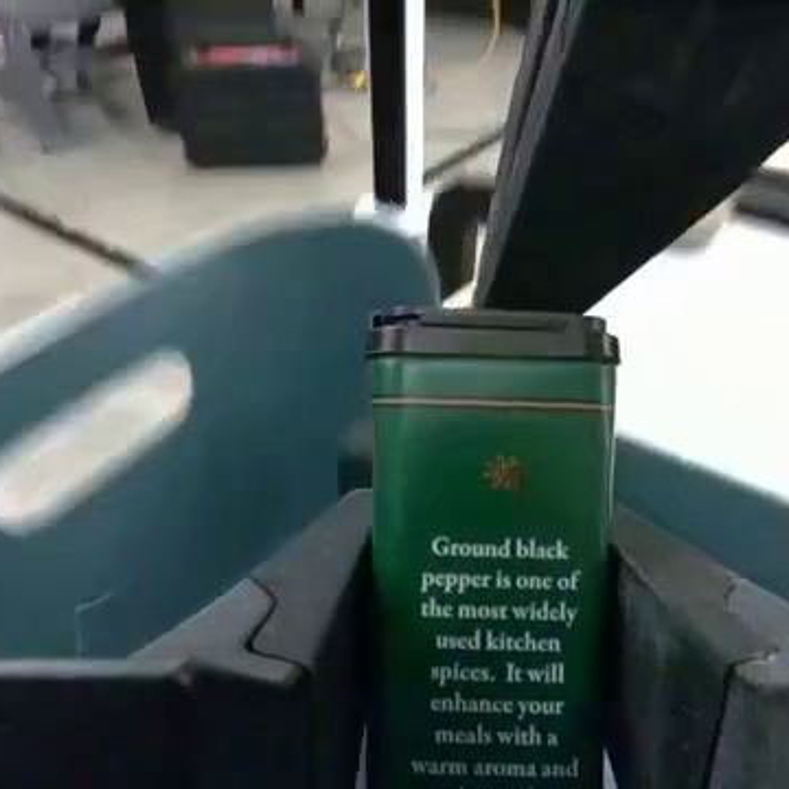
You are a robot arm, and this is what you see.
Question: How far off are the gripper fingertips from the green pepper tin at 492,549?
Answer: about 0.028 m

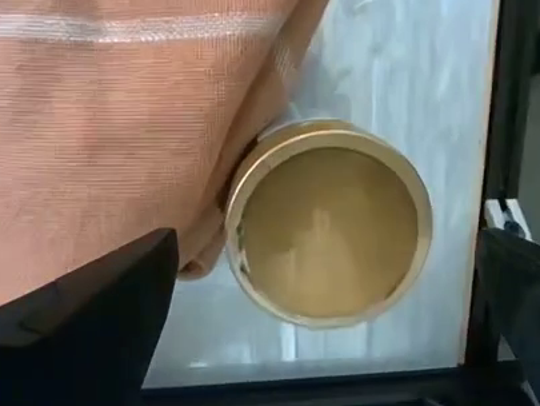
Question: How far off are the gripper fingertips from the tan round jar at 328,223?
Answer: about 0.027 m

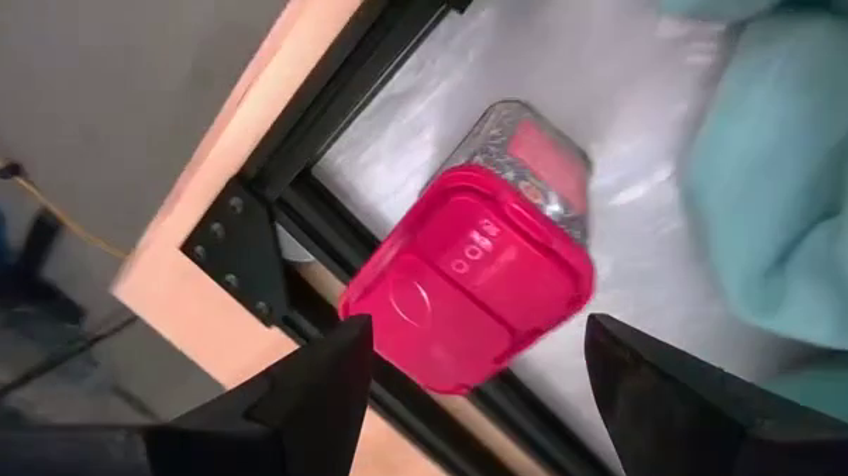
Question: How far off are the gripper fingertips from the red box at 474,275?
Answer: about 0.015 m

